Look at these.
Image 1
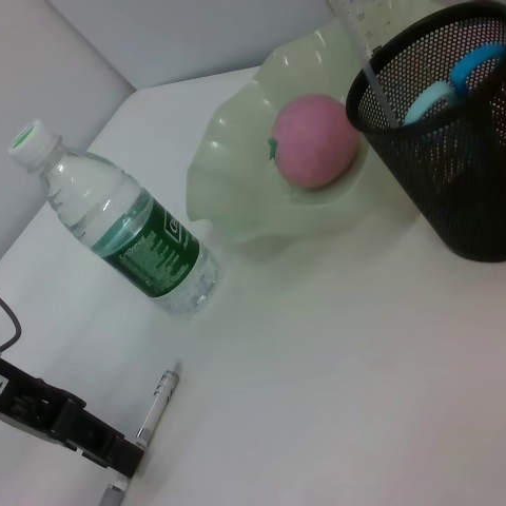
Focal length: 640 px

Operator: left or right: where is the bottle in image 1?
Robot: Left
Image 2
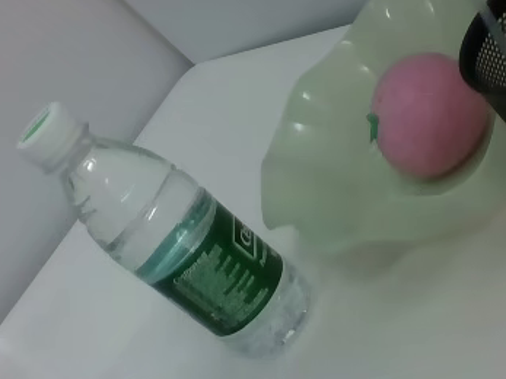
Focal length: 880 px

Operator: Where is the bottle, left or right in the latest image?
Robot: Left
